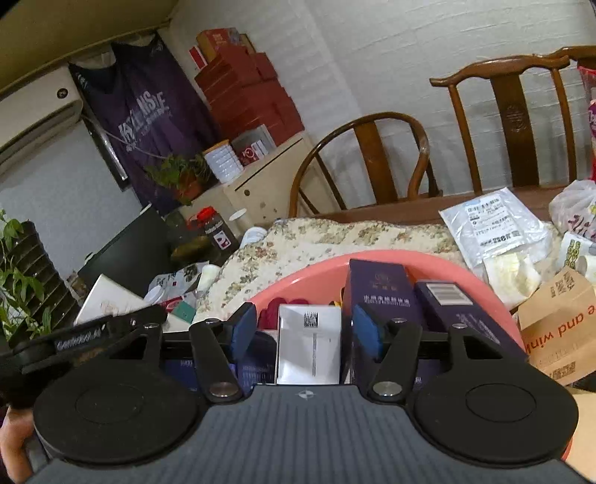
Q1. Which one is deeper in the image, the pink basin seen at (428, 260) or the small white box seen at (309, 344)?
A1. pink basin

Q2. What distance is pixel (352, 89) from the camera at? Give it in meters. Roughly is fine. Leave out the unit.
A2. 1.22

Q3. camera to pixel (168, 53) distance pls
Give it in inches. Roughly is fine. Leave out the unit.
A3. 52

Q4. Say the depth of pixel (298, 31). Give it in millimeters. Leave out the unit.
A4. 1119

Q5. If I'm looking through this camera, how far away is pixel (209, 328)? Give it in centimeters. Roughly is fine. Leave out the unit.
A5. 9

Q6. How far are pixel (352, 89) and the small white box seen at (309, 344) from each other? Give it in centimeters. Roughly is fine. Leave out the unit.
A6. 134

